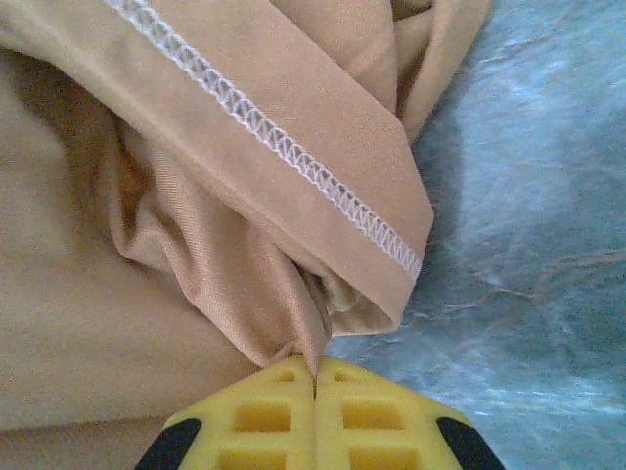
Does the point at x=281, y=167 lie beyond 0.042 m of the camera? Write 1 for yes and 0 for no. 1
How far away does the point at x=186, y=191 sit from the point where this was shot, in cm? around 8.1 cm
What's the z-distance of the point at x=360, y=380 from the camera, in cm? around 7.8 cm
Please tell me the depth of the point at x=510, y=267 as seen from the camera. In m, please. around 0.100 m
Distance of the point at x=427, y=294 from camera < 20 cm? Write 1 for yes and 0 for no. 1
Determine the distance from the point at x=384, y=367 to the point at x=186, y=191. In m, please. around 0.088 m
